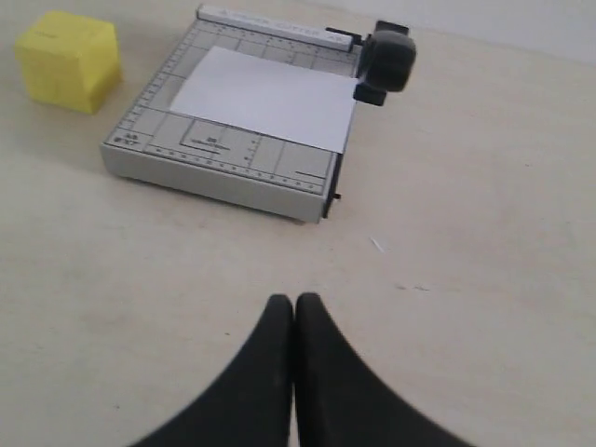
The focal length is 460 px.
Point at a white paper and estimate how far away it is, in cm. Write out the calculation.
Position in the image: (266, 98)
Opposite edges: (187, 77), (350, 116)
Size in pixels = sqrt((350 - 187)**2 + (116 - 77)**2) = 168 px
Actual size ~ 15.1 cm
Distance = focal length * actual size / size in pixels = 460 * 15.1 / 168 = 41.3 cm
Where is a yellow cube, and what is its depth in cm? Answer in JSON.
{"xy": [70, 60], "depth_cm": 38.9}
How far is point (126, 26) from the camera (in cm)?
52.9
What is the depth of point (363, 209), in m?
0.387
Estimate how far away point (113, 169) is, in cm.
37.0
